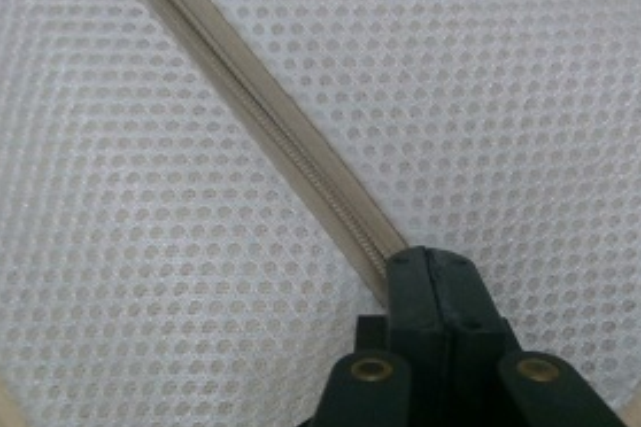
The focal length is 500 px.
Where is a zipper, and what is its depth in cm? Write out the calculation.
Location: (276, 134)
Endpoints: (259, 144), (301, 112)
Apparent size = √((301 − 259)² + (144 − 112)²) = 53 px
True size ≈ 1.3 cm
Depth = focal length × true size / apparent size = 500 × 1.3 / 53 = 12.3 cm
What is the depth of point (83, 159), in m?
0.120
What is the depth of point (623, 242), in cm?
10.8
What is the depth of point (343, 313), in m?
0.099
